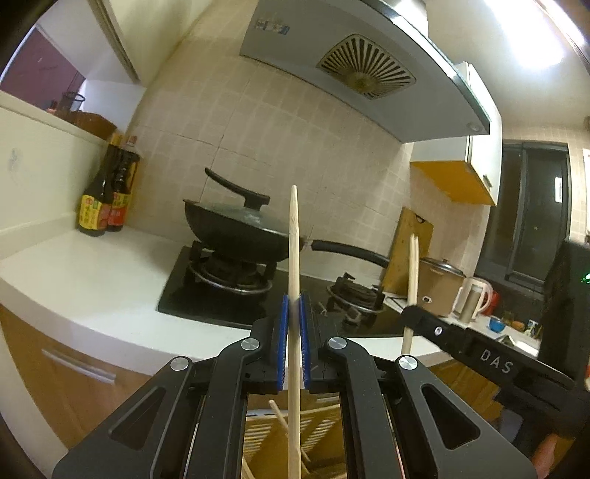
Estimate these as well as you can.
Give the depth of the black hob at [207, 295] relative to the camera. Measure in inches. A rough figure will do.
That's 16 inches.

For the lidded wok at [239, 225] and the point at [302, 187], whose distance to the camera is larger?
Probably the point at [302, 187].

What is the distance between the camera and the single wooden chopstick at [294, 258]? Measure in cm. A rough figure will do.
Around 14 centimeters.

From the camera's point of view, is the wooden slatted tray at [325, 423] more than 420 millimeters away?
No

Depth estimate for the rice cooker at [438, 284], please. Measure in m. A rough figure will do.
Close to 0.86 meters.

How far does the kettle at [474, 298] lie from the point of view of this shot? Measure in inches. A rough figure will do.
Close to 33 inches.

